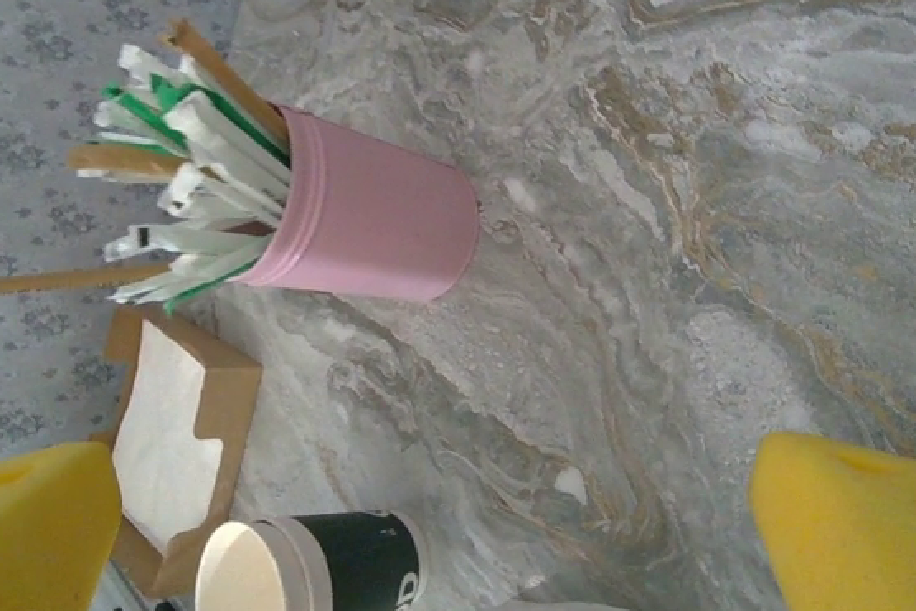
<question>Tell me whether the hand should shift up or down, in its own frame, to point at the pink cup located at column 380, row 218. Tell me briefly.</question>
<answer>Move down.</answer>
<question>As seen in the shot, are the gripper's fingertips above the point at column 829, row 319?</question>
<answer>No.</answer>
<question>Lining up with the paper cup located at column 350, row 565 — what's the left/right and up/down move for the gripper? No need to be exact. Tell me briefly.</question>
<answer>You'd go 0.05 metres left and 0.27 metres down.</answer>
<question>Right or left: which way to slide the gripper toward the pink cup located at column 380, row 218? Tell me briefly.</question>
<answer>Left for the pink cup located at column 380, row 218.</answer>
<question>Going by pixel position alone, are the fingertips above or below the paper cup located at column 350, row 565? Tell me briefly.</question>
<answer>In the frame, the fingertips are above the paper cup located at column 350, row 565.</answer>
